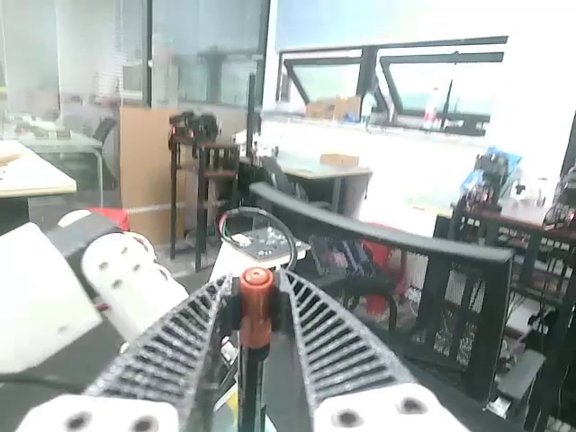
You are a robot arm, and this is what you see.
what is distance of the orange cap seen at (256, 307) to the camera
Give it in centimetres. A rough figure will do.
Somewhere near 12 centimetres.
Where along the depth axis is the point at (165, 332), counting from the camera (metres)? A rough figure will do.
Roughly 0.10 metres from the viewpoint.
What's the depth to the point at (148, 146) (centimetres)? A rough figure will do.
It's about 266 centimetres away.
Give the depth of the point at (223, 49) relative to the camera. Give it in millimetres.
About 3322 millimetres.
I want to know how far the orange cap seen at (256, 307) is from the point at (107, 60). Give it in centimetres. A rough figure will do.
About 317 centimetres, straight-line.
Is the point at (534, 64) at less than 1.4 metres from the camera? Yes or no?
no
